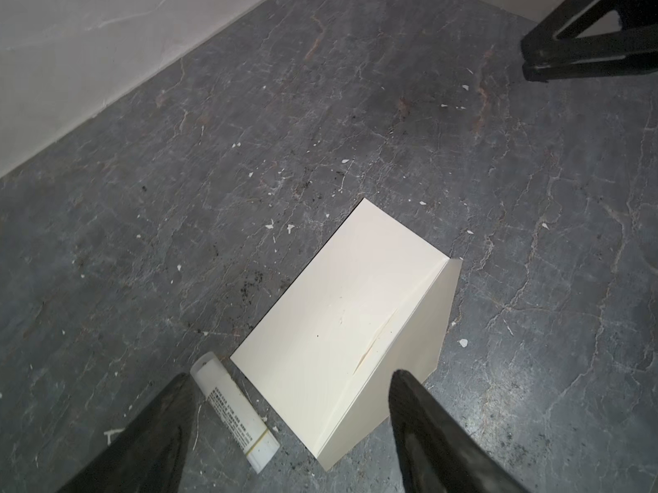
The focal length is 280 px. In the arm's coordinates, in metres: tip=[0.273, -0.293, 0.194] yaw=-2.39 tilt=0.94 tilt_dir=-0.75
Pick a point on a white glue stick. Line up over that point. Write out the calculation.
White glue stick: at (258, 444)
Spot straight below the gripper: (307, 387)
Offset right in the image ≈ -0.040 m
Offset up in the image ≈ -0.037 m
Image right, in the arm's axes = (cos(yaw), sin(yaw)) = (cos(-2.39), sin(-2.39)) = (-0.731, -0.683)
Image up, in the arm's axes = (-sin(yaw), cos(yaw)) = (0.683, -0.731)
Move = offset right × image right + offset up × image up = -0.040 × (-0.731, -0.683) + (-0.037) × (0.683, -0.731) = (0.004, 0.054) m
Goal = tip + move = (0.273, -0.293) + (0.004, 0.054) = (0.277, -0.239) m
Length of the move = √(0.004² + 0.054²) = 0.054 m
Already lined up (within 0.02 m)? 0.054 ≥ 0.02, so no
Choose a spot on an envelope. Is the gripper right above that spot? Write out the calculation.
Envelope: at (357, 321)
Spot straight below the gripper: (307, 387)
Offset right in the image ≈ 0.051 m
Offset up in the image ≈ 0.054 m
Image right, in the arm's axes = (cos(yaw), sin(yaw)) = (cos(-2.39), sin(-2.39)) = (-0.731, -0.683)
Image up, in the arm's axes = (-sin(yaw), cos(yaw)) = (0.683, -0.731)
Move = offset right × image right + offset up × image up = 0.051 × (-0.731, -0.683) + 0.054 × (0.683, -0.731) = (0.000, -0.074) m
Goal = tip + move = (0.273, -0.293) + (0.000, -0.074) = (0.273, -0.367) m
Length of the move = √(0.000² + (-0.074)²) = 0.074 m
Lined up (within 0.02 m)? 0.074 ≥ 0.02, so no
